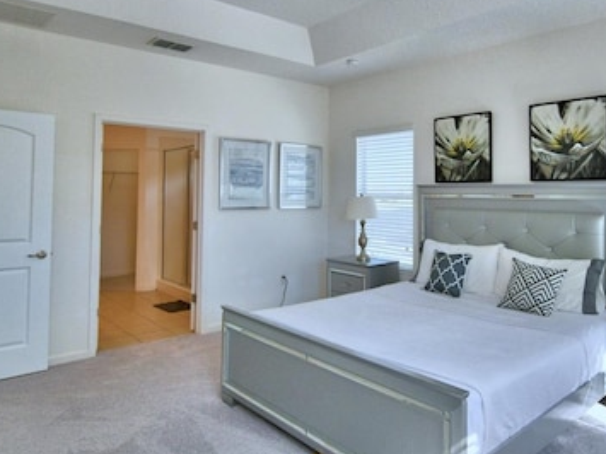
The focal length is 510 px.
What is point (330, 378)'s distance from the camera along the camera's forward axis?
263 cm

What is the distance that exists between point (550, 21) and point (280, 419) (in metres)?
3.19

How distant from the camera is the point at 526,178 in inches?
153

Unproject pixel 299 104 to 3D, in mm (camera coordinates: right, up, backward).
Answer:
(-17, 1381, -5671)

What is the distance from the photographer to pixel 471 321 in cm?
305

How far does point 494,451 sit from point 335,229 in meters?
3.91

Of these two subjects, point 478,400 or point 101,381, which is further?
point 101,381

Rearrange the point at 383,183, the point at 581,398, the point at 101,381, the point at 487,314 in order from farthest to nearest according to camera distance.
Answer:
the point at 383,183, the point at 101,381, the point at 487,314, the point at 581,398

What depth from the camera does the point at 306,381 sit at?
9.21 ft

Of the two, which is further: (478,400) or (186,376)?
(186,376)

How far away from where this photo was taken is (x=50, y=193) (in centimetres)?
429

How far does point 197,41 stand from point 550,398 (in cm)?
362

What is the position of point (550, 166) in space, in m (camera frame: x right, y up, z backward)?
(1.93, 0.46, -3.67)

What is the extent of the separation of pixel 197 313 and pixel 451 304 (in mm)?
2660

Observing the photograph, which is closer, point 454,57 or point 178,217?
point 454,57

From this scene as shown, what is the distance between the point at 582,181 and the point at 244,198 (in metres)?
3.27

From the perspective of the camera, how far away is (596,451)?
8.54 ft

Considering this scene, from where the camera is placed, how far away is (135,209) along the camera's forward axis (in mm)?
8607

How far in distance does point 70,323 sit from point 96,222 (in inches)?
32.4

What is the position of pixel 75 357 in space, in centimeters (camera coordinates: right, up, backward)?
(-177, -102, -458)

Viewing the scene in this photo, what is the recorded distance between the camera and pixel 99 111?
14.9ft

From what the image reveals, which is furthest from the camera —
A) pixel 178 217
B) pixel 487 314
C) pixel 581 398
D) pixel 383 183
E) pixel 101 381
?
pixel 178 217

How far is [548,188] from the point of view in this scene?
365cm
